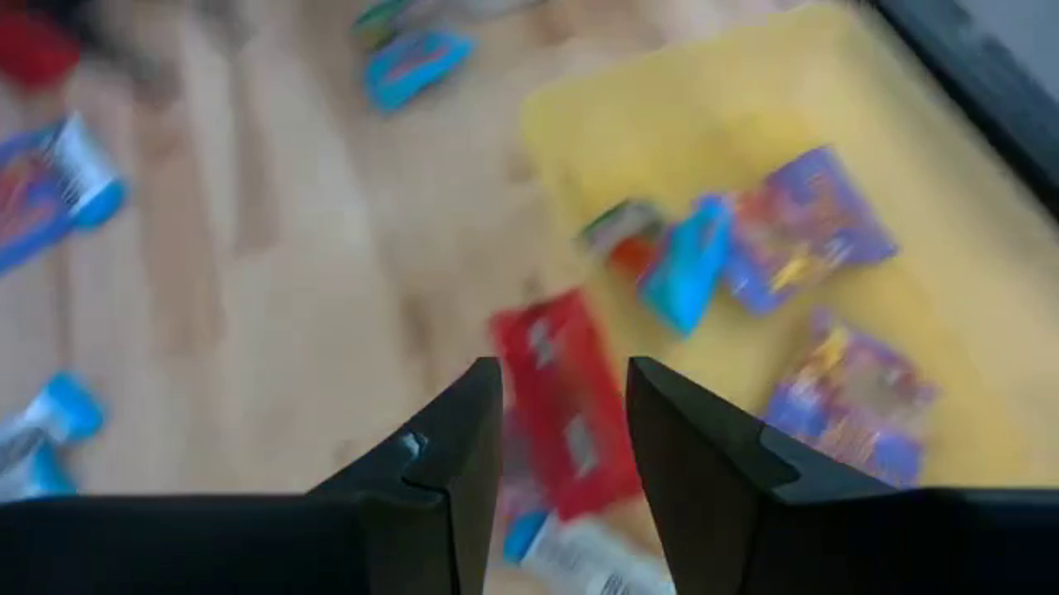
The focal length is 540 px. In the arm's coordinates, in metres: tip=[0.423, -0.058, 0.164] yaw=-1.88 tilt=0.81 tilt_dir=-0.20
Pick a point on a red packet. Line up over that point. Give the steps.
Red packet: at (546, 336)
Spot straight below the gripper: (588, 477)
Offset right in the image ≈ -0.018 m
Offset up in the image ≈ 0.071 m
Image right, in the arm's axes = (cos(yaw), sin(yaw)) = (cos(-1.88), sin(-1.88)) = (-0.304, -0.953)
Image up, in the arm's axes = (-sin(yaw), cos(yaw)) = (0.953, -0.304)
Move = offset right * image right + offset up * image up = -0.018 * (-0.304, -0.953) + 0.071 * (0.953, -0.304) = (0.073, -0.004) m
Target = tip + move = (0.423, -0.058) + (0.073, -0.004) = (0.496, -0.062) m
Distance to move = sqrt(0.073^2 + (-0.004)^2) = 0.073 m
Lined up to begin with (within 0.02 m)? 0.073 >= 0.02, so no
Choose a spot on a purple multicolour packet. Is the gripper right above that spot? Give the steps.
Purple multicolour packet: at (806, 230)
Spot straight below the gripper: (588, 477)
Offset right in the image ≈ 0.119 m
Offset up in the image ≈ 0.122 m
Image right, in the arm's axes = (cos(yaw), sin(yaw)) = (cos(-1.88), sin(-1.88)) = (-0.304, -0.953)
Image up, in the arm's axes = (-sin(yaw), cos(yaw)) = (0.953, -0.304)
Move = offset right * image right + offset up * image up = 0.119 * (-0.304, -0.953) + 0.122 * (0.953, -0.304) = (0.080, -0.150) m
Target = tip + move = (0.423, -0.058) + (0.080, -0.150) = (0.503, -0.208) m
Distance to move = sqrt(0.080^2 + (-0.150)^2) = 0.170 m
Lined up (within 0.02 m)? 0.170 >= 0.02, so no
